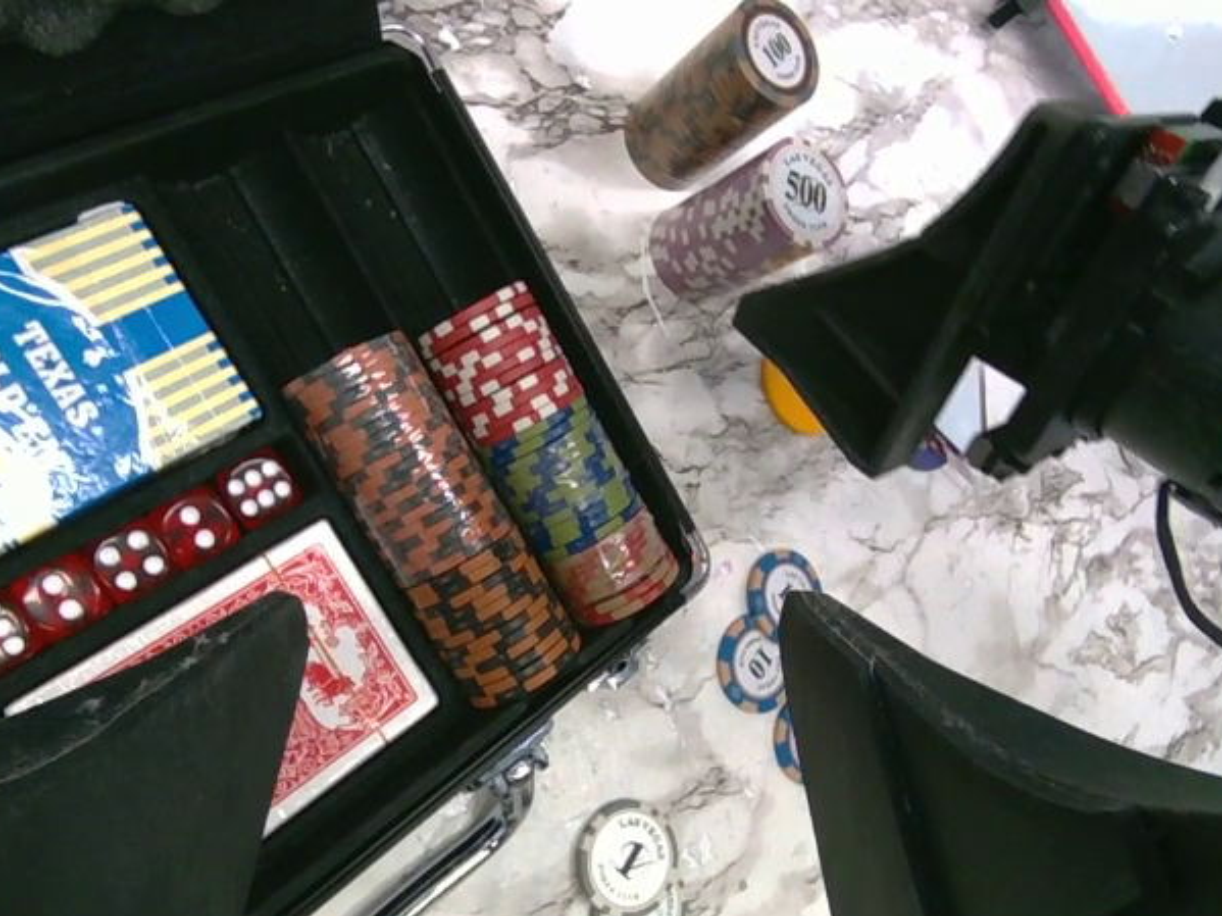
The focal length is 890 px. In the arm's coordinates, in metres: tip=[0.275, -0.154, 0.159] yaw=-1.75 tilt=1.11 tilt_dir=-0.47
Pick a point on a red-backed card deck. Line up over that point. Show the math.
Red-backed card deck: pixel (368, 694)
Spot straight below the gripper: (351, 625)
Error right in the image: about 0.006 m
Error up in the image: about -0.019 m
Image right, in the arm's axes = (cos(yaw), sin(yaw)) = (cos(-1.75), sin(-1.75)) = (-0.178, -0.984)
Image up, in the arm's axes = (-sin(yaw), cos(yaw)) = (0.984, -0.178)
Move = error right * image right + error up * image up = 0.006 * (-0.178, -0.984) + (-0.019) * (0.984, -0.178) = (-0.020, -0.003) m
Target = tip + move = (0.275, -0.154) + (-0.020, -0.003) = (0.255, -0.157) m
Length of the move = sqrt((-0.020)^2 + (-0.003)^2) = 0.02022 m
Already lined up (within 0.02 m)? 0.02022 >= 0.02, so no
